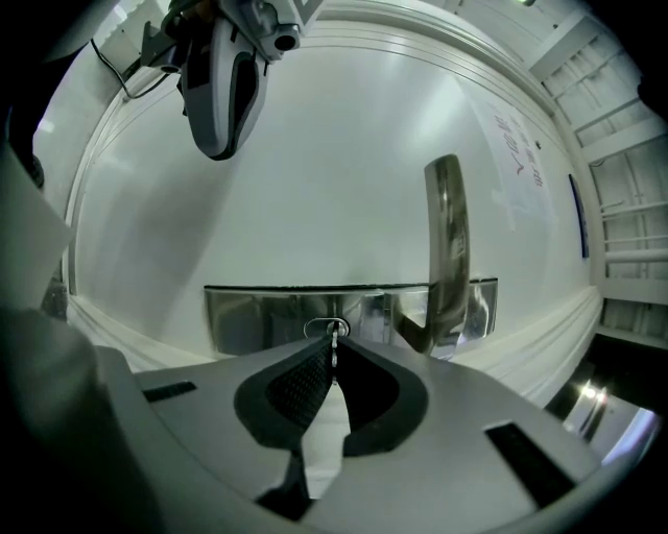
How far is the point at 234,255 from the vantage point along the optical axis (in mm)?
149

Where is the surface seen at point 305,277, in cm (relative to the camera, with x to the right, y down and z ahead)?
(-2.8, 1.4, 14.9)

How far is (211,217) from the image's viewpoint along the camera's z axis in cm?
14.8

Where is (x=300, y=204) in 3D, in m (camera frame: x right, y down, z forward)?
(-0.034, -0.058, 0.150)

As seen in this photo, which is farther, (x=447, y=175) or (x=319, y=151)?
(x=319, y=151)

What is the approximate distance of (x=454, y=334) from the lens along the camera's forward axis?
7.7cm

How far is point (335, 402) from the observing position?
0.12 m

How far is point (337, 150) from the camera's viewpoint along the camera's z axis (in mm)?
150

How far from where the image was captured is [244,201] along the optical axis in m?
0.15

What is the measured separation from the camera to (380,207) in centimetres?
15.1

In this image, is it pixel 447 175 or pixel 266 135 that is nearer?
pixel 447 175

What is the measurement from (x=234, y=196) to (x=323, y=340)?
169mm

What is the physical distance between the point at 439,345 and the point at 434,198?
9.9cm

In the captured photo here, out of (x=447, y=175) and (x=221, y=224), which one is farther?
(x=221, y=224)

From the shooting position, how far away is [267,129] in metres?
0.15

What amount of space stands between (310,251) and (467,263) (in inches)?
4.90

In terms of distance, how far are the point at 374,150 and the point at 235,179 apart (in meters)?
0.16

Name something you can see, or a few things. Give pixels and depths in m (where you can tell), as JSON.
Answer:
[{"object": "steel lock plate", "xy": [262, 314], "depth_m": 0.140}, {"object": "key", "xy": [334, 341]}]
